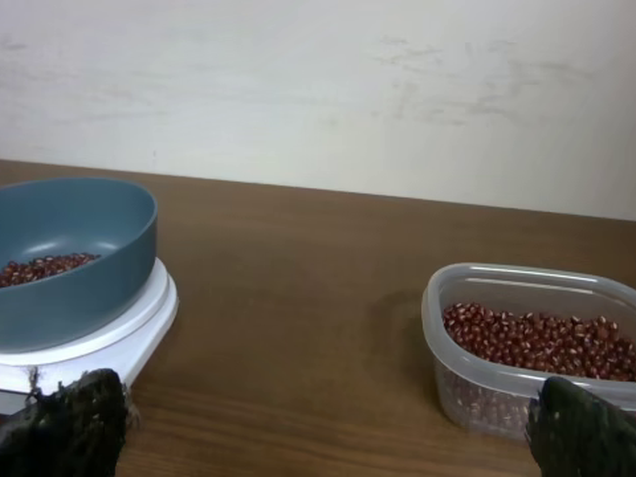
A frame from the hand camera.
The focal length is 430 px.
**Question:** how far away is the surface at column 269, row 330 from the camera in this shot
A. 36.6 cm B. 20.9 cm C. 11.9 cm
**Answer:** A. 36.6 cm

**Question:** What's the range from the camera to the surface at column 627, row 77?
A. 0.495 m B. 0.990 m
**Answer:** A. 0.495 m

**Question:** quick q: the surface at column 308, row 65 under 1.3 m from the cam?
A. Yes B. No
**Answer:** A. Yes

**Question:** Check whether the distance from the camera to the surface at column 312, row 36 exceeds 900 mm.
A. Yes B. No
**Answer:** B. No

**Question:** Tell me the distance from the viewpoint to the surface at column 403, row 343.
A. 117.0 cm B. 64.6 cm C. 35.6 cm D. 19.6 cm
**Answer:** C. 35.6 cm

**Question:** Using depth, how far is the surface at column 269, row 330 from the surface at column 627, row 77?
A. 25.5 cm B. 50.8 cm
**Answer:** B. 50.8 cm

